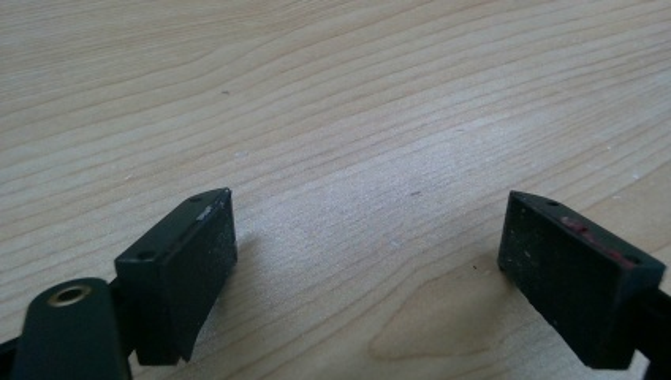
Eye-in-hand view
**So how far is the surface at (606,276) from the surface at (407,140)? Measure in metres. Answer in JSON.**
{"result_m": 0.078}

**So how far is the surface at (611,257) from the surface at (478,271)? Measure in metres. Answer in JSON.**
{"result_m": 0.047}

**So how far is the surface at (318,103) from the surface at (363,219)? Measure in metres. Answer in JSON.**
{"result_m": 0.051}

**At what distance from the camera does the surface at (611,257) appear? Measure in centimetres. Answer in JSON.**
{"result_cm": 6.2}

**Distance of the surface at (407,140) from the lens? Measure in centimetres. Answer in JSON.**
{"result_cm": 12.8}

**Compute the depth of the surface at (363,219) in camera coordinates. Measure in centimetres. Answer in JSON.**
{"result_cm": 11.4}

